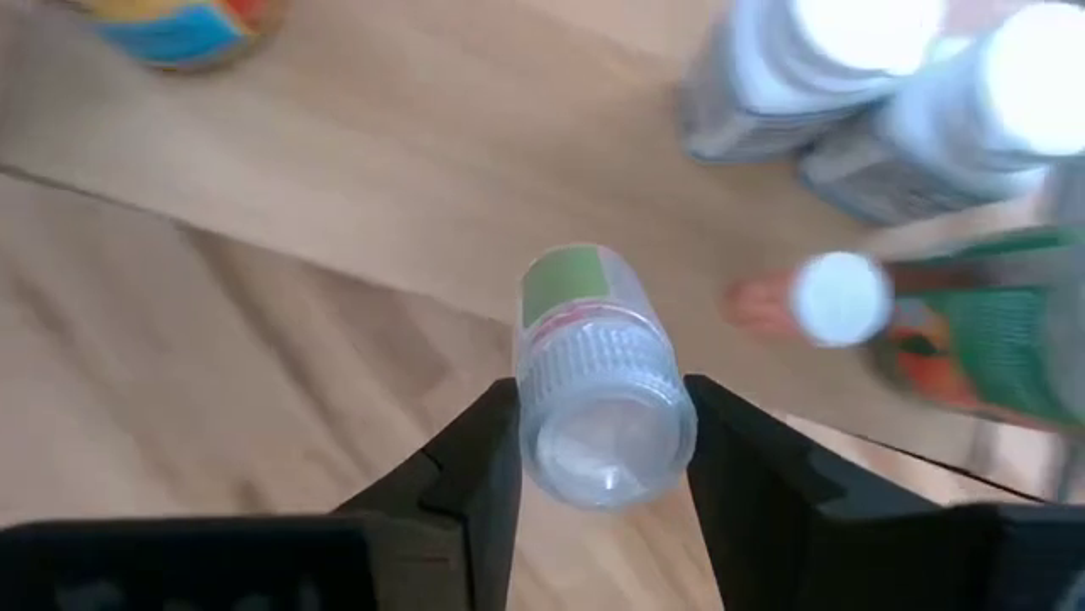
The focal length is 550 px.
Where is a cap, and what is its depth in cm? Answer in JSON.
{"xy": [841, 289], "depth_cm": 15.6}
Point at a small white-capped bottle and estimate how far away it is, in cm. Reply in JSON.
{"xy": [955, 150], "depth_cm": 15.6}
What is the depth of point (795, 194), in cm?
22.2
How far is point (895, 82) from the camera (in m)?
0.15
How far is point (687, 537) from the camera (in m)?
0.36
